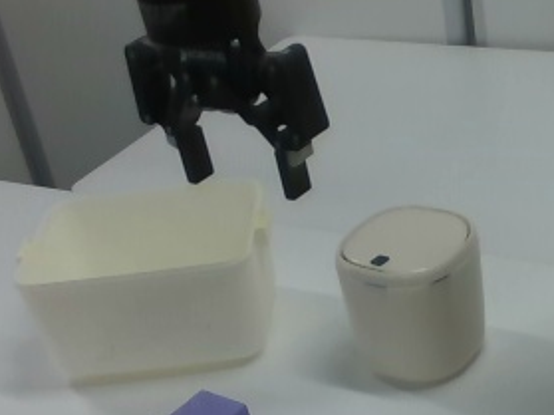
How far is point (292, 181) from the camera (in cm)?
80.5
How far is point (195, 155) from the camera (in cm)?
85.4
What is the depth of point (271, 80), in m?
0.759
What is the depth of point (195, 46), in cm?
75.1
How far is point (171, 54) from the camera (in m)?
0.798
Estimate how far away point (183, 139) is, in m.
0.842
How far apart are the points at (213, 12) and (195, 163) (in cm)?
14.1
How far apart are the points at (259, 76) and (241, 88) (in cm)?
1.6
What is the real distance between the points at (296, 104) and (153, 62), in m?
0.127
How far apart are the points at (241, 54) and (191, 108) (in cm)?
7.8
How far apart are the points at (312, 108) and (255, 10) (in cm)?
7.1
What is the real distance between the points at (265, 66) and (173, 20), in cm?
6.2
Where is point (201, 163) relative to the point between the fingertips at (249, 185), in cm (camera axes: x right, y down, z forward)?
-3.7, -1.7, 1.8
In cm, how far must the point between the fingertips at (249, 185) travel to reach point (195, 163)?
4.5
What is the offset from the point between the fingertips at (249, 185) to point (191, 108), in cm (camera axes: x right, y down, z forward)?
-3.7, -5.1, -1.8
